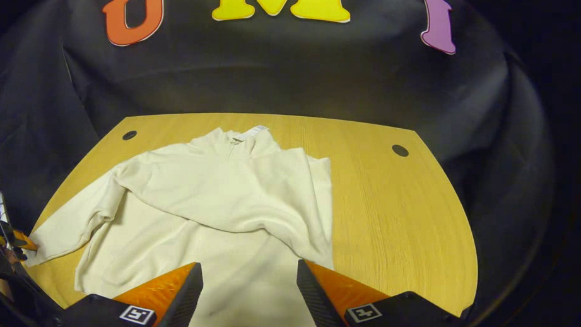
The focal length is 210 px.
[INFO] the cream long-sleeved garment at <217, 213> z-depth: 31 centimetres.
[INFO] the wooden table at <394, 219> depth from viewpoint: 35 centimetres.
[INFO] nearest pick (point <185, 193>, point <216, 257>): Point <216, 257>.
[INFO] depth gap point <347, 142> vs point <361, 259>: 27 centimetres.
